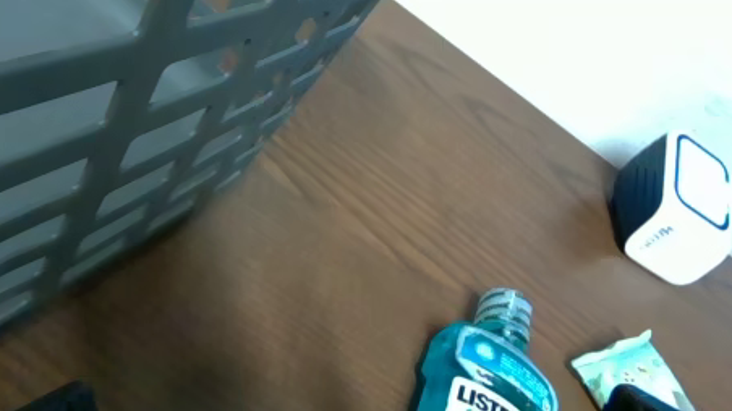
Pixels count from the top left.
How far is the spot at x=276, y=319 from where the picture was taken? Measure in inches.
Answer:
About 9.7 inches
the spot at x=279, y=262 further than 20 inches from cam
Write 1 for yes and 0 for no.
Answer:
0
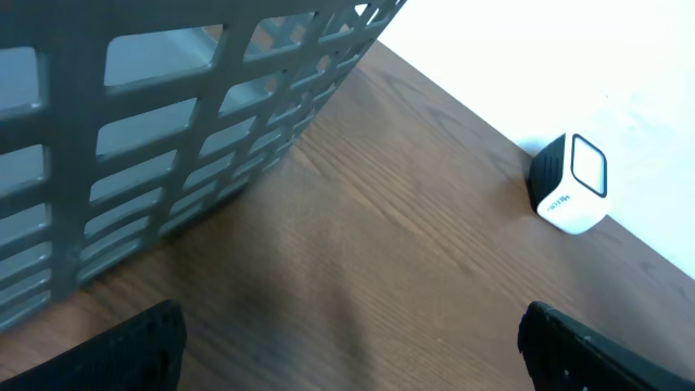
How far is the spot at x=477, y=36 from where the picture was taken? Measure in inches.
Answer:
About 20.1 inches
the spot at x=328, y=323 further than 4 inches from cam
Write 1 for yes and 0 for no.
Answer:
1
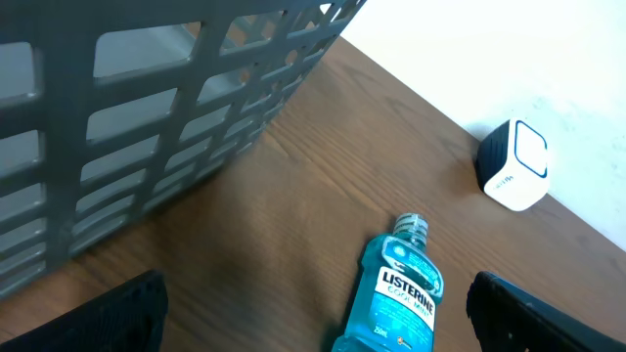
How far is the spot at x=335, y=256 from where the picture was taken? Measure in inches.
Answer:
About 10.7 inches
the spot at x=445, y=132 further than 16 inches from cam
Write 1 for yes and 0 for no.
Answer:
1
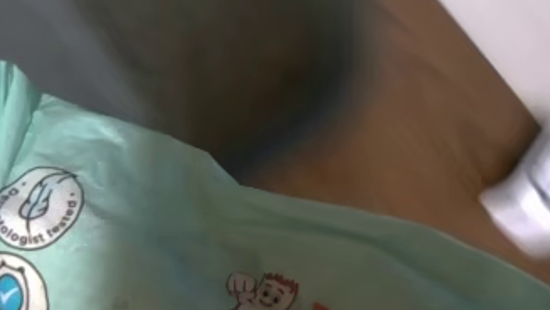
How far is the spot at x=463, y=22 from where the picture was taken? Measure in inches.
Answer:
About 24.8 inches
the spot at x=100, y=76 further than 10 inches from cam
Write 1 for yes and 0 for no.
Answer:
1
